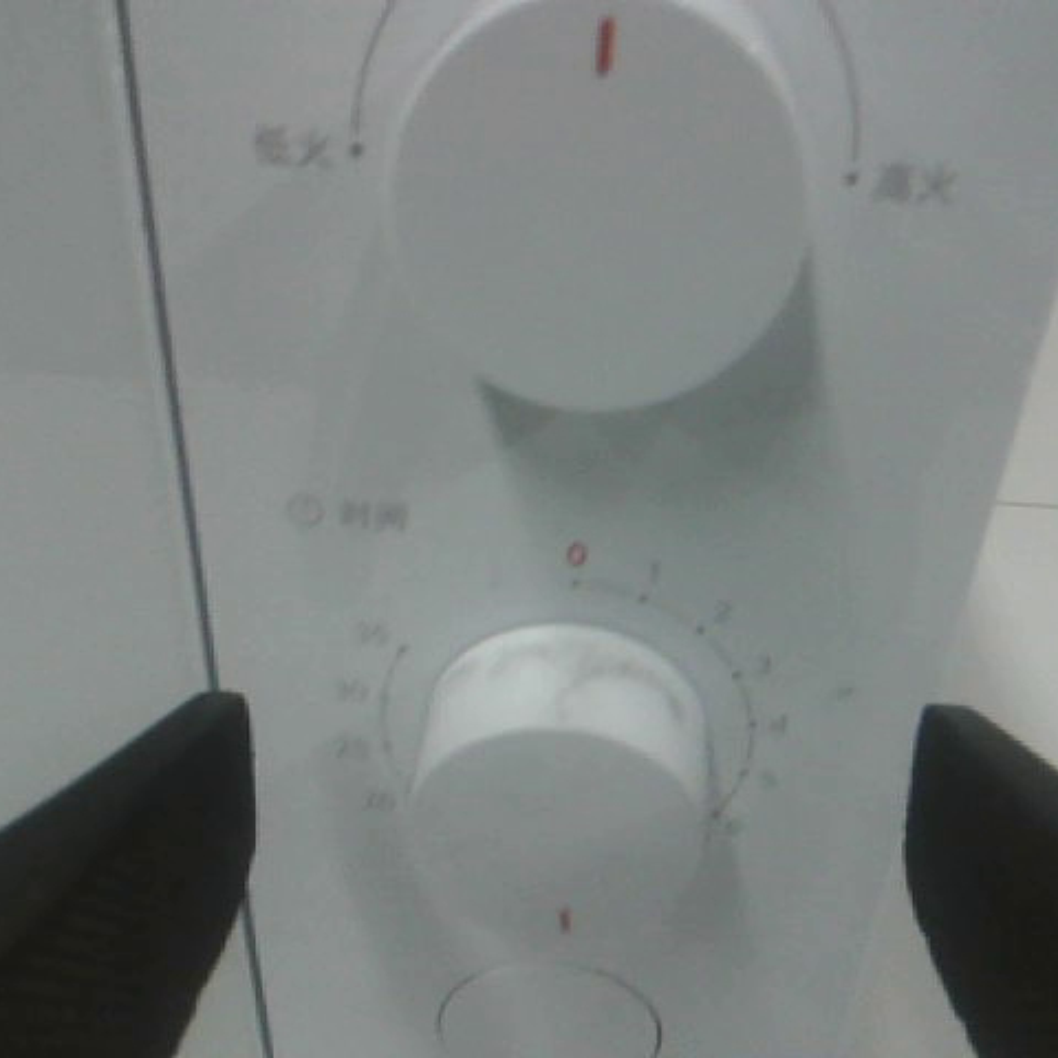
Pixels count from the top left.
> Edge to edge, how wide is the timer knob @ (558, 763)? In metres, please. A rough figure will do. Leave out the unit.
0.03
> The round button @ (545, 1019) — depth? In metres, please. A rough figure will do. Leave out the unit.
0.17
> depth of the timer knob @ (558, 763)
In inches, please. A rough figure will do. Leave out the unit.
5
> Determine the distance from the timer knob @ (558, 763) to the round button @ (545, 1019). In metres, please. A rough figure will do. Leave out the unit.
0.07
